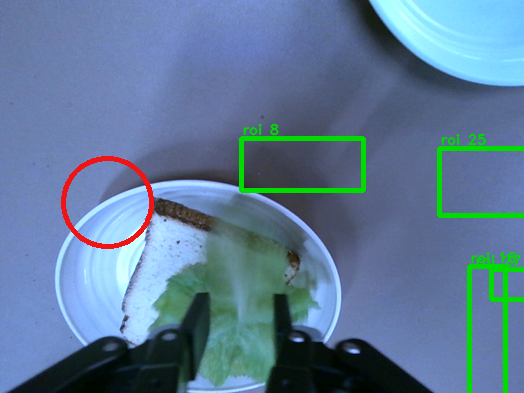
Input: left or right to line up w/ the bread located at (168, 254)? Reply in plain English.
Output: To bring the tool in line with the bread located at (168, 254), nudge it left.
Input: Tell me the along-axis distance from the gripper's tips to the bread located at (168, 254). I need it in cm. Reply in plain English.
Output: The fingertips would draw even with the bread located at (168, 254) after a forward move of 5.1 centimetres.
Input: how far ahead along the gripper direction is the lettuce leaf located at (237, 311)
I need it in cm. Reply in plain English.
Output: The lettuce leaf located at (237, 311) lies ahead of the gripper tips, along the gripper axis, by 1.7 centimetres.
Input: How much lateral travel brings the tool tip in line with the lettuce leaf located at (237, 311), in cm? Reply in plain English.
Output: Taken left-right from the claw, the lettuce leaf located at (237, 311) is located 0.4 centimetres left.
